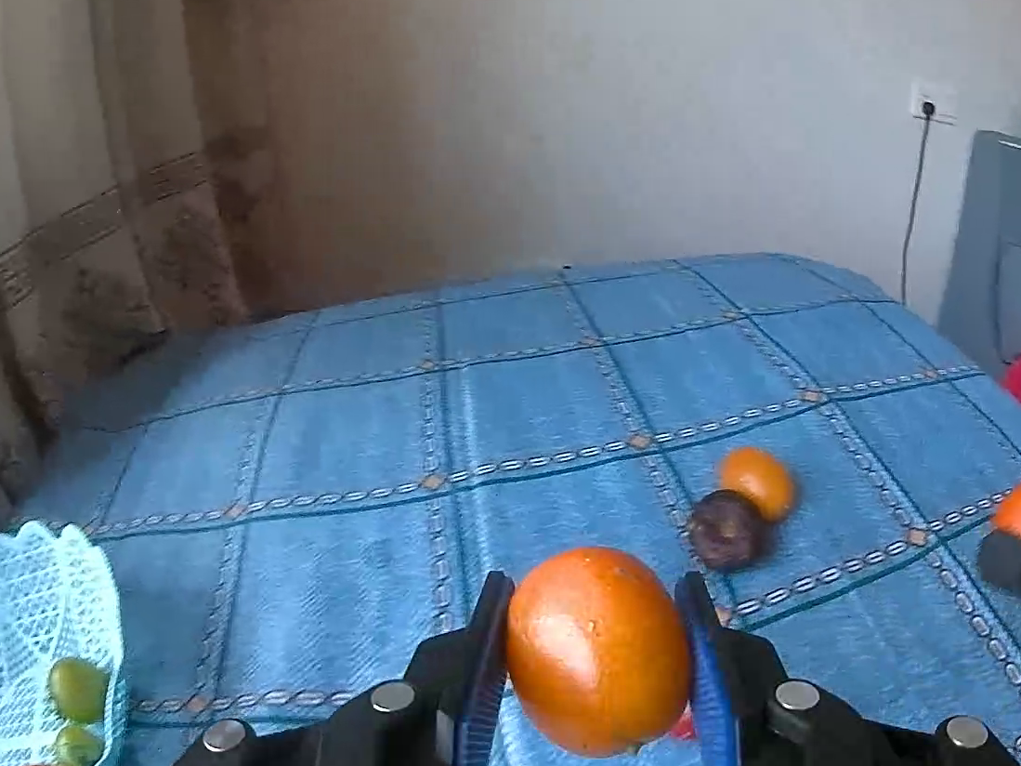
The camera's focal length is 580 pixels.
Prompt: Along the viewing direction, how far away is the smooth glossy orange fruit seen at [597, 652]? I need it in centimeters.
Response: 9.1 cm

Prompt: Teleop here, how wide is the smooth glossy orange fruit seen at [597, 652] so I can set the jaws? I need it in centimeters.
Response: 3.2 cm

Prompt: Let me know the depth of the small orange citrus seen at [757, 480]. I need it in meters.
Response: 0.286 m

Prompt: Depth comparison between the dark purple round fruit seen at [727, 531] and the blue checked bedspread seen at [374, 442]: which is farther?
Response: the blue checked bedspread

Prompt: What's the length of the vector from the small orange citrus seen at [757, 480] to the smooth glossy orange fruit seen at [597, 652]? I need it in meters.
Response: 0.213 m

